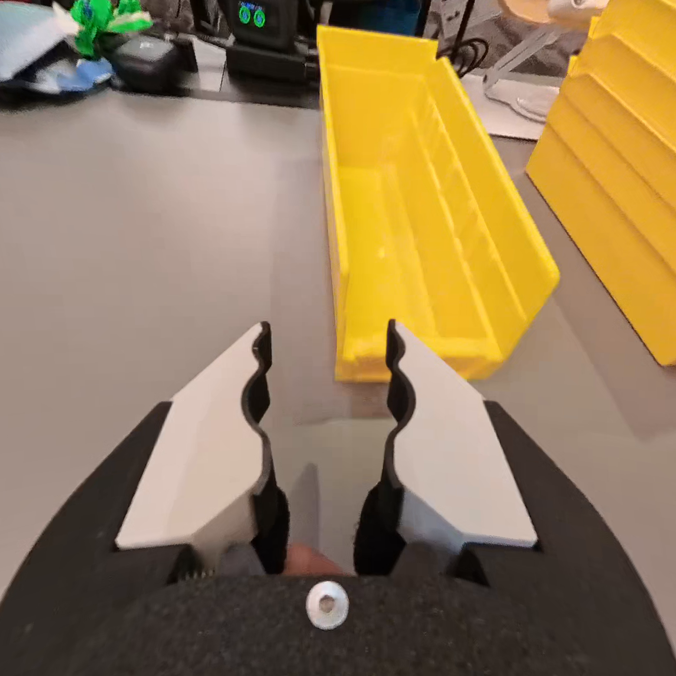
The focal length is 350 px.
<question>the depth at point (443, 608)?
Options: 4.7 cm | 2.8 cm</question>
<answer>4.7 cm</answer>
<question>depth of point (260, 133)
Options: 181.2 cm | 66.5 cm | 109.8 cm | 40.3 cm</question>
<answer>40.3 cm</answer>
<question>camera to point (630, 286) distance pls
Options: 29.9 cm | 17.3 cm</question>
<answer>29.9 cm</answer>
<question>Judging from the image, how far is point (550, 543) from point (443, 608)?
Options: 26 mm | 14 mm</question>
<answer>26 mm</answer>
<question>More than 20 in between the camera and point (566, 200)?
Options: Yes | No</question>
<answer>No</answer>
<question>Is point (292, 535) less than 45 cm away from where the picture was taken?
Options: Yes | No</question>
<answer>Yes</answer>
